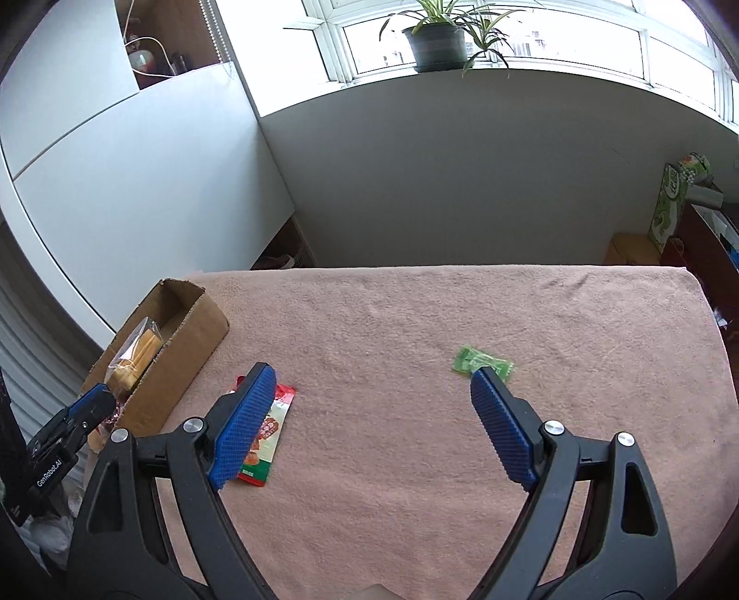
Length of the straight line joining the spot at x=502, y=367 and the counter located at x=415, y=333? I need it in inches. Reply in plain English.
The distance from the spot at x=502, y=367 to the counter located at x=415, y=333 is 3 in.
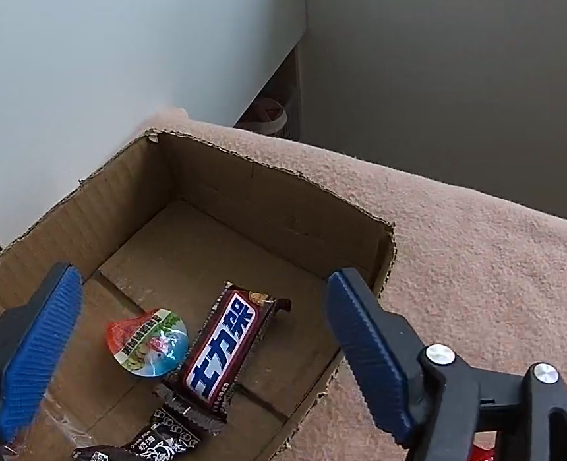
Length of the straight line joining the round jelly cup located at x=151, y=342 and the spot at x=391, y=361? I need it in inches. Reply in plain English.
The distance from the round jelly cup located at x=151, y=342 to the spot at x=391, y=361 is 6 in.
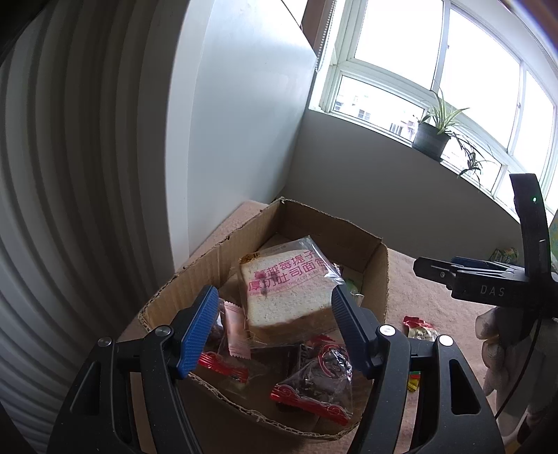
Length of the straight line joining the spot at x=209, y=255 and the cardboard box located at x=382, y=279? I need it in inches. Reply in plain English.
The distance from the spot at x=209, y=255 to the cardboard box located at x=382, y=279 is 7 in.
